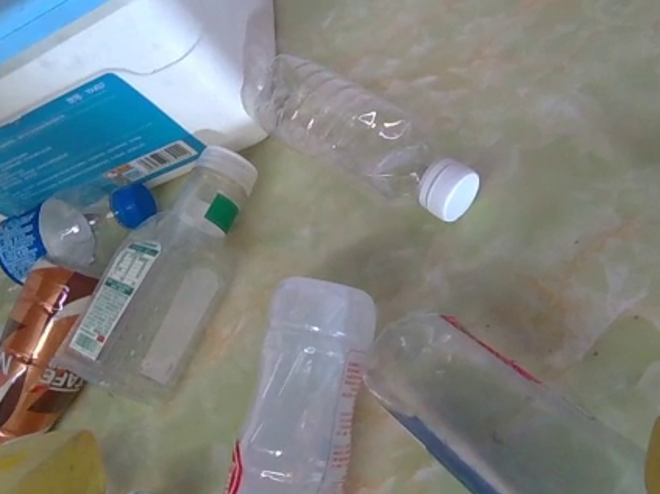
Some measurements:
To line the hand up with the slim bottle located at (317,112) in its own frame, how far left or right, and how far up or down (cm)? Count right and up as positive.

(-3, -3)

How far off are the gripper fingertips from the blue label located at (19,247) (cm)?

42

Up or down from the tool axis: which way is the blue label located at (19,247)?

down

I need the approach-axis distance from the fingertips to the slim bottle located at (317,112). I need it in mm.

303

